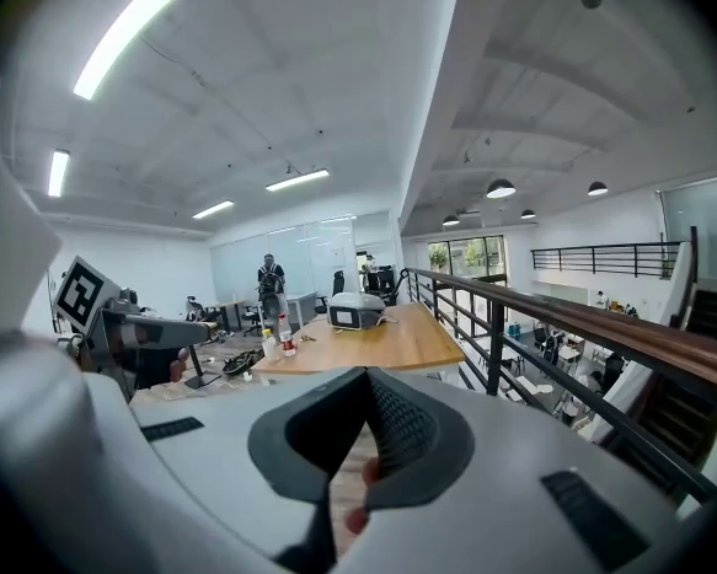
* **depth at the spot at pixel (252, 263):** 4.6 m
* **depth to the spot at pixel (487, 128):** 2.3 m
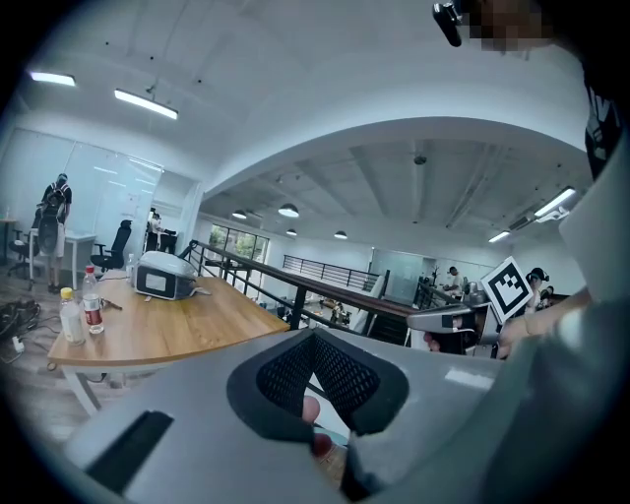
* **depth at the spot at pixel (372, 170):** 3.2 m
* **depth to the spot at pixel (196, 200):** 2.8 m
